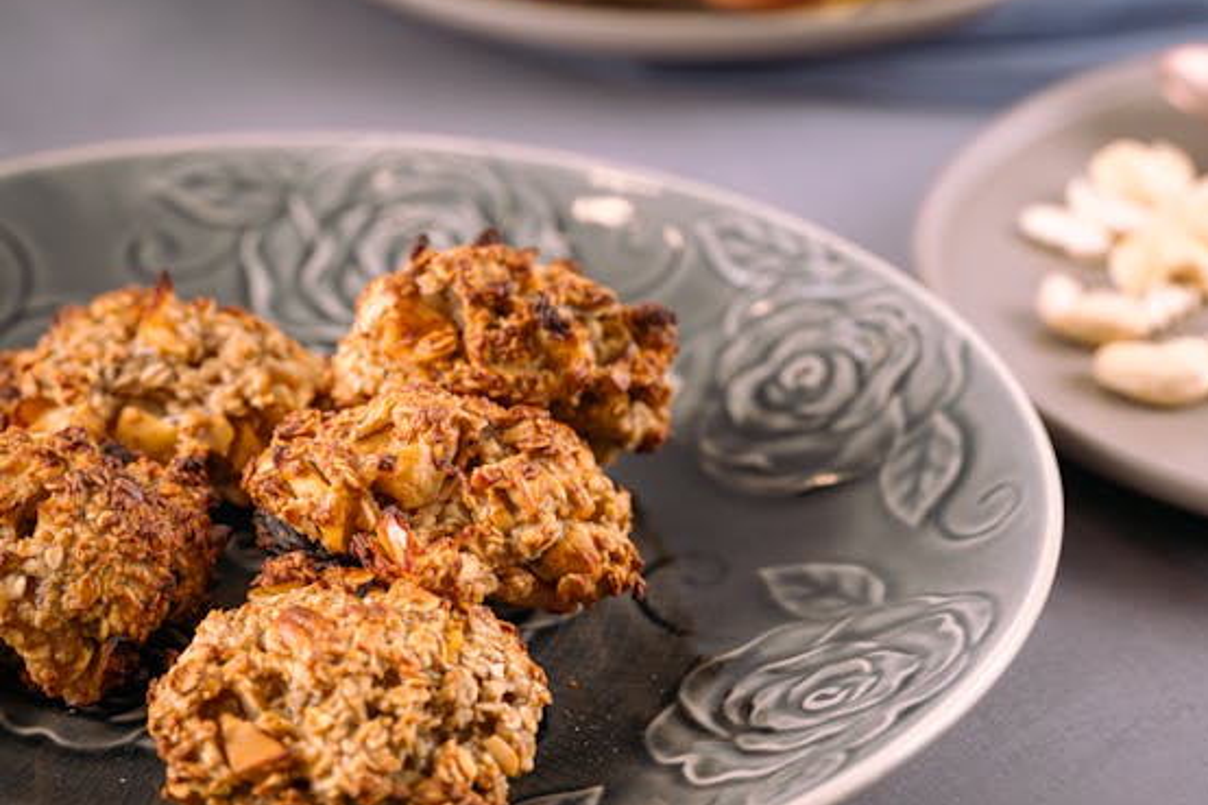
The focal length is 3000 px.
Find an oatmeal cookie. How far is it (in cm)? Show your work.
Location: (345, 707)
Edges: (149, 707), (541, 707)
Apparent size = 541 − 149 = 392 px
Actual size ≈ 5.7 cm
Distance from the camera = focal length × actual size / apparent size = 3000 × 5.7 / 392 = 43.6 cm
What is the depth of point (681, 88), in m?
0.694
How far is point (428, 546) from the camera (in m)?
0.453
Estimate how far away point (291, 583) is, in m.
0.451
